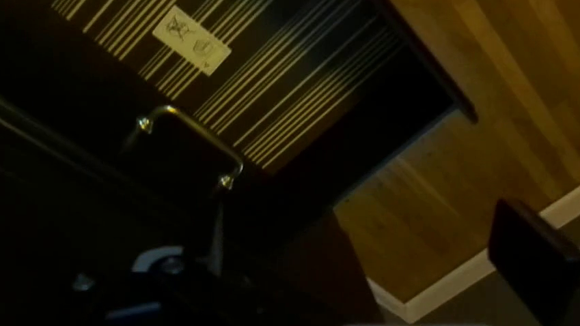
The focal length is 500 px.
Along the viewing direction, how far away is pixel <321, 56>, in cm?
About 72.7 centimetres from the camera.
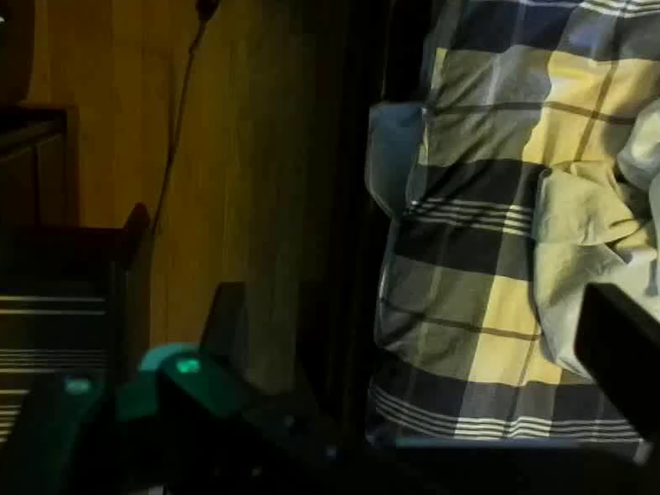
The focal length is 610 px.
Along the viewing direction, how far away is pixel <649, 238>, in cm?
About 84.9 centimetres from the camera.
